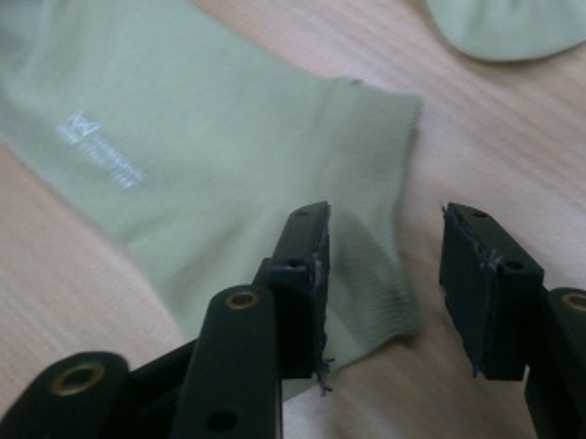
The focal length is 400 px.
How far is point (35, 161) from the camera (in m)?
0.134
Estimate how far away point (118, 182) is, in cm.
12.6
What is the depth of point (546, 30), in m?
0.126
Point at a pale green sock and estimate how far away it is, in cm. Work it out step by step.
Position in the image: (182, 134)
Edges: (163, 299), (217, 22)
Apparent size = sqrt((217 - 163)^2 + (299 - 22)^2) = 282 px
Real size: about 9.6 cm
Depth = focal length * real size / apparent size = 400 * 9.6 / 282 = 13.6 cm
